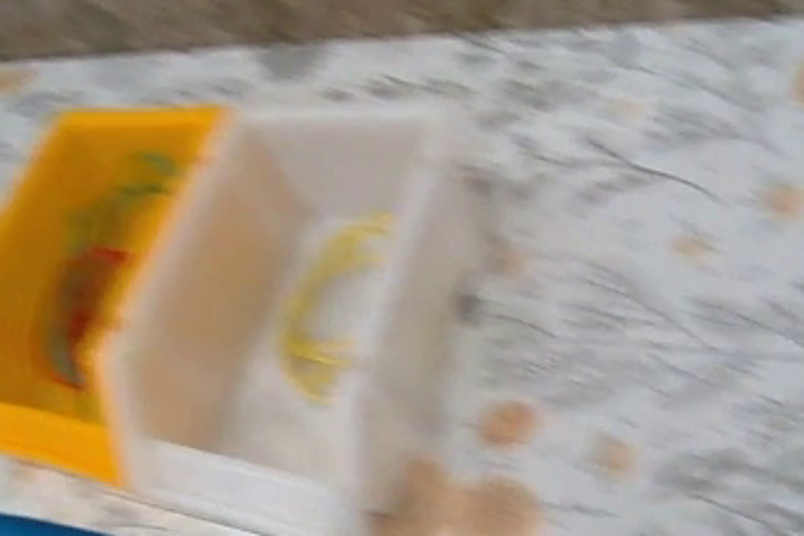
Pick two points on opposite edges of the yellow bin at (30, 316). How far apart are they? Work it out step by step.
True size ≈ 18.3 cm
Opposite edges: (18, 456), (110, 110)
Size in the image = √((110 - 18)² + (456 - 110)²) = 358 px
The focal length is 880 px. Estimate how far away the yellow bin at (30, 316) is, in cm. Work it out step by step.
Depth = focal length · true size / size in the image = 880 · 18.3 / 358 = 45.0 cm
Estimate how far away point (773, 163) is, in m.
0.373
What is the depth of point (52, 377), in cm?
46.9
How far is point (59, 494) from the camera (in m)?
0.443
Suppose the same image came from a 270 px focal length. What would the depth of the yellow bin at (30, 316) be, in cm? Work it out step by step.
Depth = focal length · true size / size in the image = 270 · 18.3 / 358 = 13.8 cm
